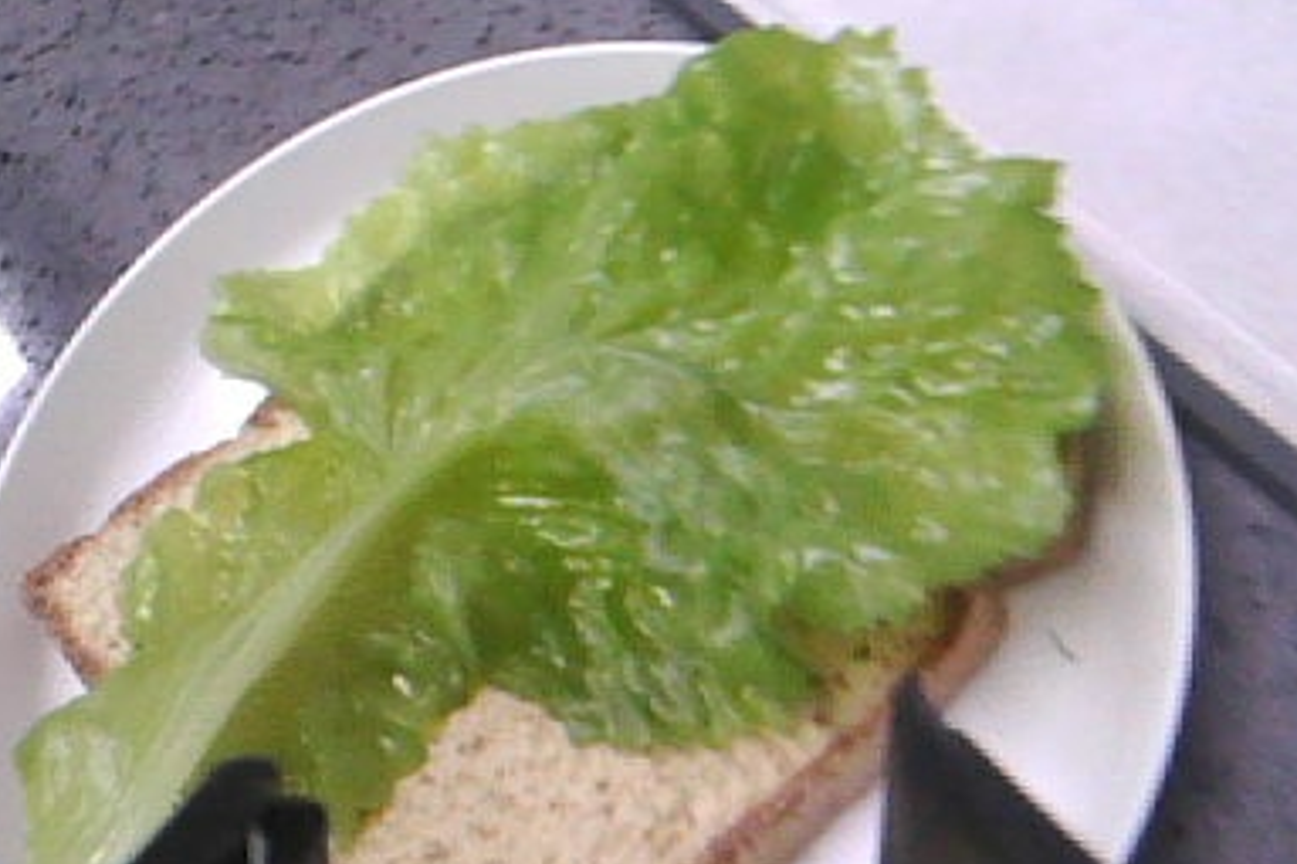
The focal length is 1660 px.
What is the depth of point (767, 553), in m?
0.213
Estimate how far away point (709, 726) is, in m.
0.221
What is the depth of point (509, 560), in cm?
23.2
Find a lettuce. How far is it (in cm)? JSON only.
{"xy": [678, 381], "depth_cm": 22.1}
